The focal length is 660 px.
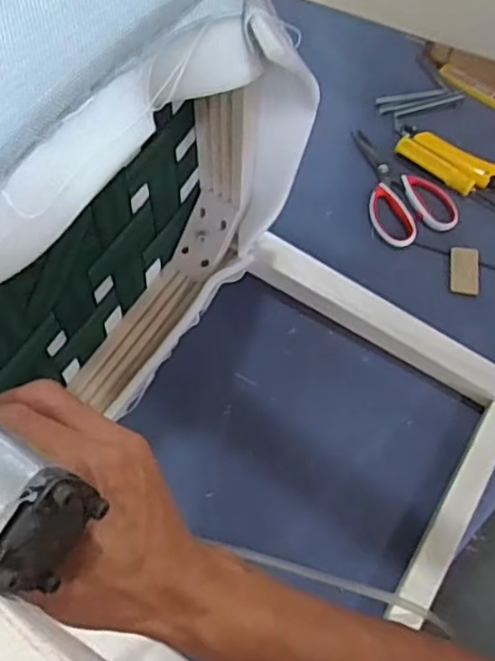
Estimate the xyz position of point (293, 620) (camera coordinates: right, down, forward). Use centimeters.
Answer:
(2.1, 13.3, 31.3)

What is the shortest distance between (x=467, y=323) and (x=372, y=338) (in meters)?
0.125

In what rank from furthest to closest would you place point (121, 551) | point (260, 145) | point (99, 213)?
1. point (260, 145)
2. point (99, 213)
3. point (121, 551)

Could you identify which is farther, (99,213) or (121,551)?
(99,213)

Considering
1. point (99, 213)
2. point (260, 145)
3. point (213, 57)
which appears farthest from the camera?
point (260, 145)

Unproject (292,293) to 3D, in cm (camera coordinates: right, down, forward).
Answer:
(5.3, -4.4, 77.2)

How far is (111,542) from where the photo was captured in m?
0.286

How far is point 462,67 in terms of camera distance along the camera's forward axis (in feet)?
3.120

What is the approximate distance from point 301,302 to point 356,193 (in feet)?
0.611

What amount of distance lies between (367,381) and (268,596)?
0.455 metres

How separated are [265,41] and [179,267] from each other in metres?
0.373

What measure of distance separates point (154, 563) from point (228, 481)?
0.411m

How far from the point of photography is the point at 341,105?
927 mm

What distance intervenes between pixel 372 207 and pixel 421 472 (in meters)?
0.338

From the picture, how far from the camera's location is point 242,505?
2.297 feet

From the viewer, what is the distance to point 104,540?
28.5 centimetres

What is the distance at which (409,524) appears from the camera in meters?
0.689

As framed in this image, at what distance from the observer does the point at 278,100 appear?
59.7 centimetres

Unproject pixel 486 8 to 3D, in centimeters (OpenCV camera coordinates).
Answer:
(13.0, -17.4, 34.8)

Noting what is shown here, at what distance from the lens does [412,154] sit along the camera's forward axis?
86.2 cm

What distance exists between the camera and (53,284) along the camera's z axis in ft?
1.808

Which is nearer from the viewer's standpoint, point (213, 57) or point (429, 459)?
point (213, 57)

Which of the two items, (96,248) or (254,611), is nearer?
(254,611)
